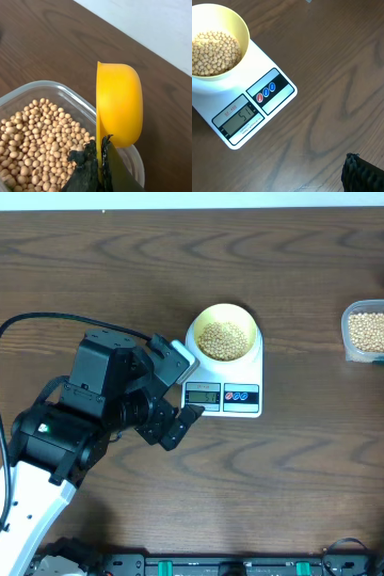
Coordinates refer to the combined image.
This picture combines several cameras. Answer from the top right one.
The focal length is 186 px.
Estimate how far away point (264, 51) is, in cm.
35.7
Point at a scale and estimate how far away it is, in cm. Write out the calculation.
Location: (267, 59)
Endpoints: (195, 108), (260, 49)
Apparent size = √((260 - 195)² + (108 - 49)²) = 88 px
Physical size ≈ 15.0 cm
Distance = focal length · physical size / apparent size = 186 · 15.0 / 88 = 31.7 cm
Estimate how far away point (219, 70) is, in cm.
27.8
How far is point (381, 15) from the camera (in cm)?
40.9
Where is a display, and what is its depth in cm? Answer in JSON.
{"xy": [242, 116], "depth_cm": 30.1}
